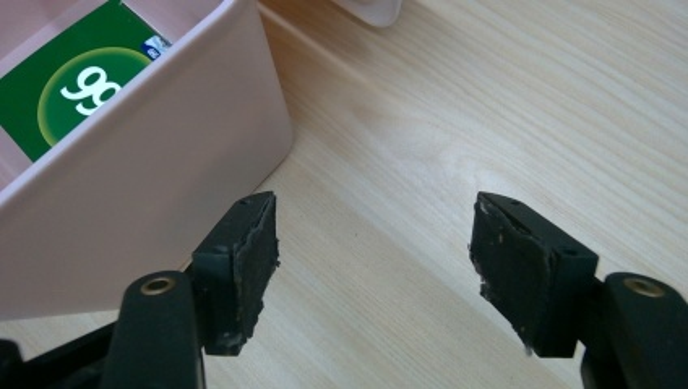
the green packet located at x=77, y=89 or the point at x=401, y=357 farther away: the point at x=401, y=357
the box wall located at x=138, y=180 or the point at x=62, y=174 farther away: the box wall located at x=138, y=180
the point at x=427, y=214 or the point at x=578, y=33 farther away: the point at x=578, y=33
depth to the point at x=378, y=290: 201 mm
